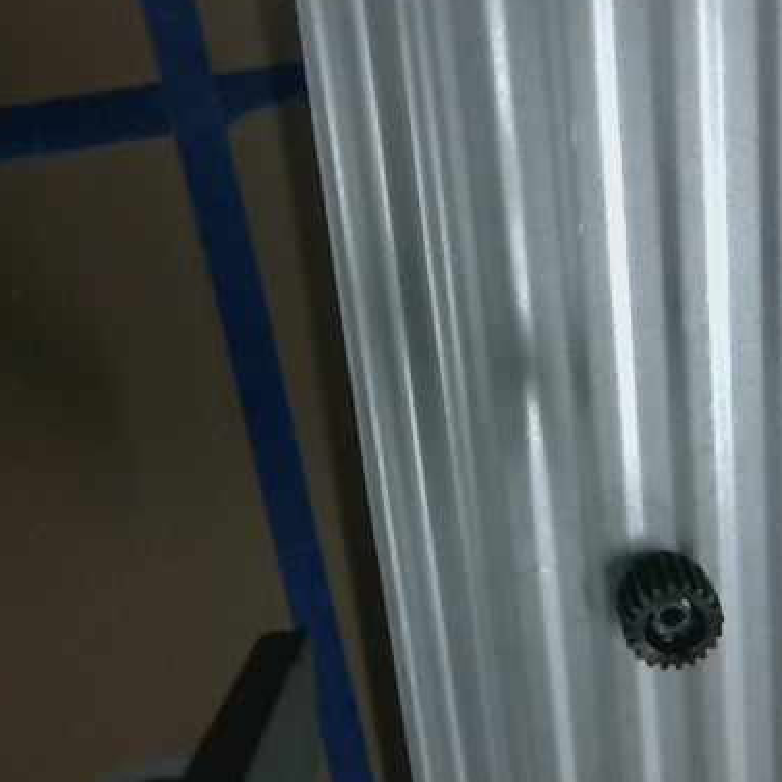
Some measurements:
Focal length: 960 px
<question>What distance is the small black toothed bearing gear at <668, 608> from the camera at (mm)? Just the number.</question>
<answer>205</answer>
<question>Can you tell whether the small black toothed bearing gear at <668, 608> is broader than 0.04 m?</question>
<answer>No.</answer>
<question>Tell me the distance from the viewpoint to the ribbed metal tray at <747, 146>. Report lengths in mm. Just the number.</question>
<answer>185</answer>
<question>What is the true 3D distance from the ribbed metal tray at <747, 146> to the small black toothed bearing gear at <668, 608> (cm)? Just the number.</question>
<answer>9.9</answer>
